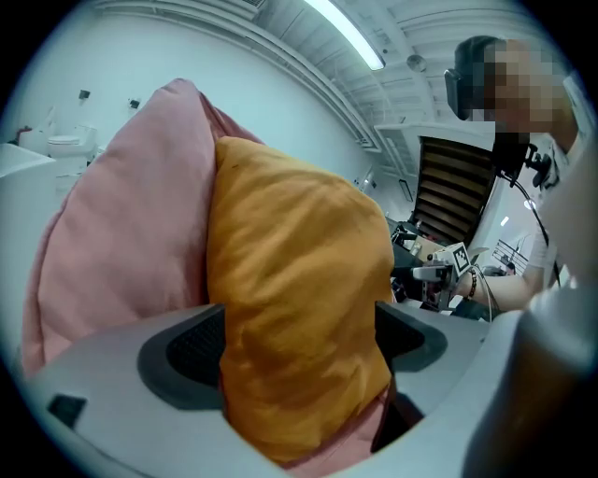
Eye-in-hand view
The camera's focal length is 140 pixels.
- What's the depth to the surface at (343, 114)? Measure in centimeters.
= 200.6
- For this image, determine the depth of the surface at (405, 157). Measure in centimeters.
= 229.6
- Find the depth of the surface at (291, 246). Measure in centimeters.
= 12.7
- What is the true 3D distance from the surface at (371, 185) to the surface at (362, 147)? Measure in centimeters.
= 108.6
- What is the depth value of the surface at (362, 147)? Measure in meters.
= 2.713
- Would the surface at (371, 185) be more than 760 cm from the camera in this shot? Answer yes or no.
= no
